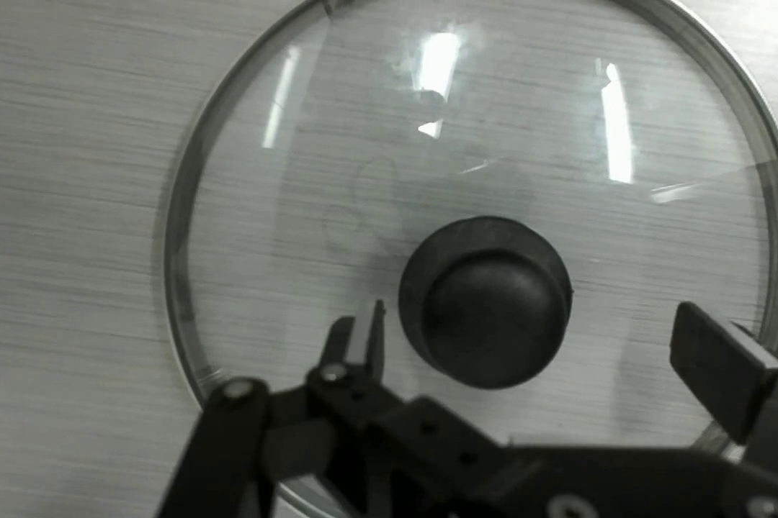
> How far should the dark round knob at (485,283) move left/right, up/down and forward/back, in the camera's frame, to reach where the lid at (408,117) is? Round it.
Left: 3 cm / up: 6 cm / forward: 4 cm
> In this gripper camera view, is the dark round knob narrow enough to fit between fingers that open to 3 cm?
No
